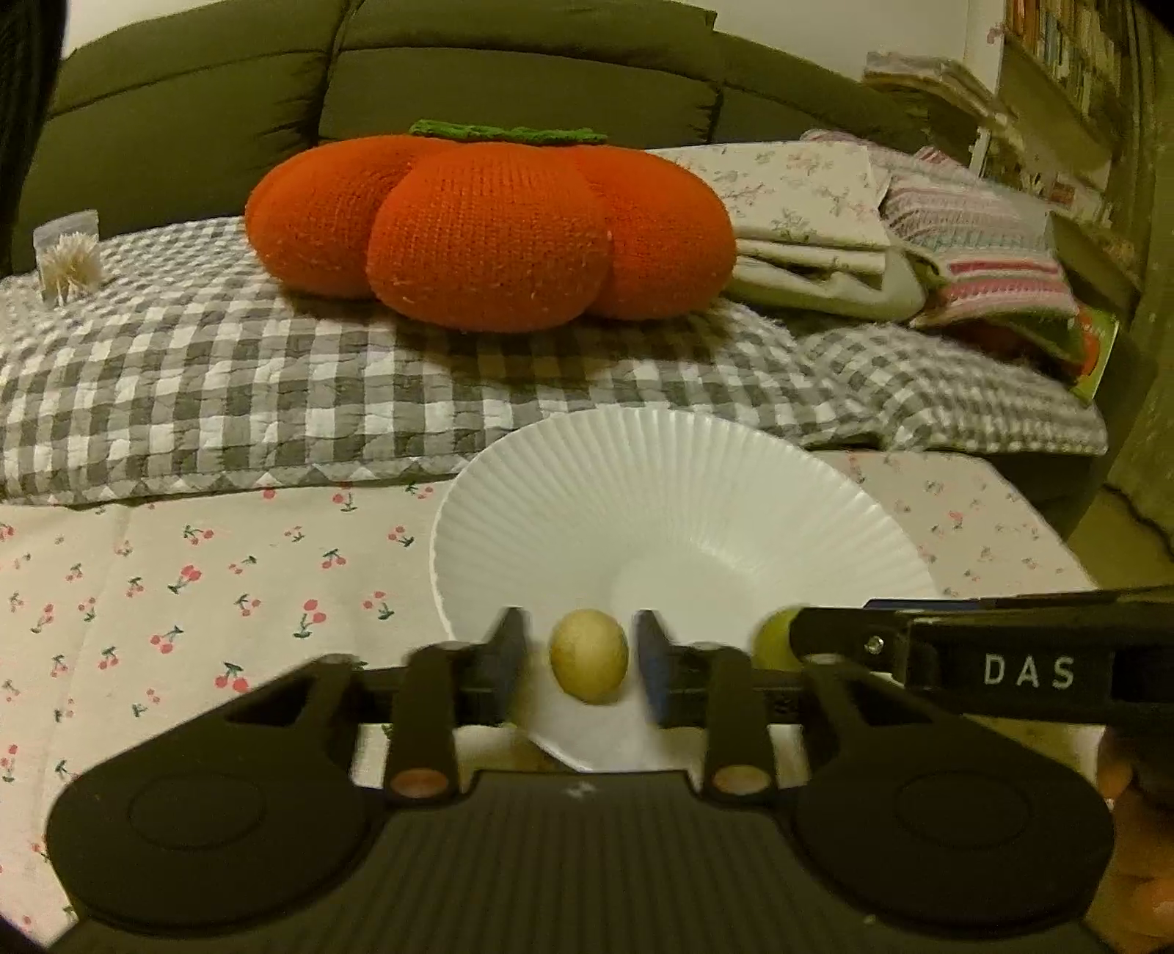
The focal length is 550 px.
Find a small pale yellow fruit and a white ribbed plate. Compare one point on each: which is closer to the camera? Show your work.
Small pale yellow fruit: pixel (588, 647), depth ≈ 15.1 cm
White ribbed plate: pixel (703, 521), depth ≈ 26.7 cm
Compare the depths: 15.1 < 26.7
Closer: small pale yellow fruit
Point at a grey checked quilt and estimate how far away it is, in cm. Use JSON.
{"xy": [193, 376], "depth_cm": 24.0}
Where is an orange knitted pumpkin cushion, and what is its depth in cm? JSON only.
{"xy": [470, 236], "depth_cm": 24.2}
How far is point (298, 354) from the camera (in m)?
0.264
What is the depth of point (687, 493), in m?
0.273
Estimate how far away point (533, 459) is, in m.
0.252
